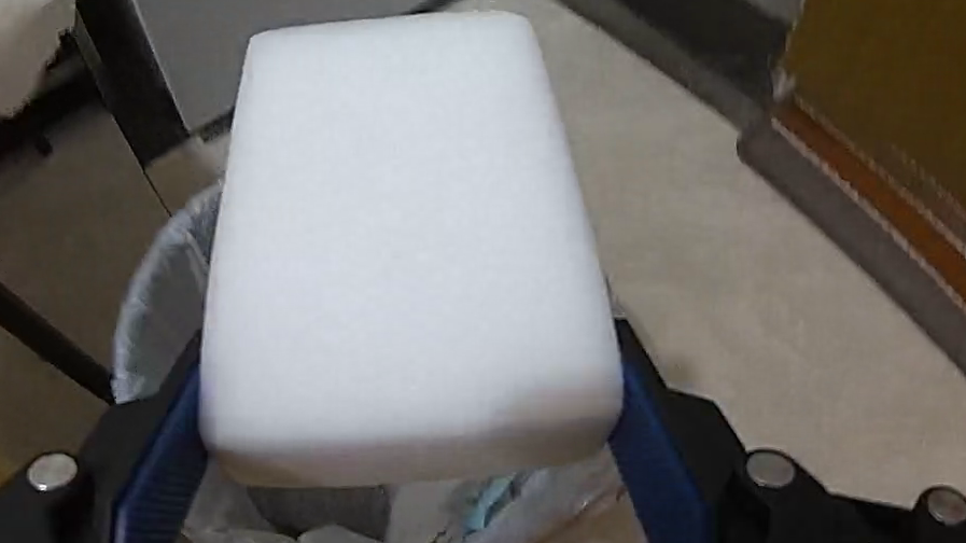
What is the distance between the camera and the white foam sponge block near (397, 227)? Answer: 115 mm.
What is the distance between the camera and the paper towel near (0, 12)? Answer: 119 mm.
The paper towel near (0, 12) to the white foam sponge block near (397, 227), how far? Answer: 96 mm.
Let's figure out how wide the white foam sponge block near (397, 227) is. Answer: 68 mm.
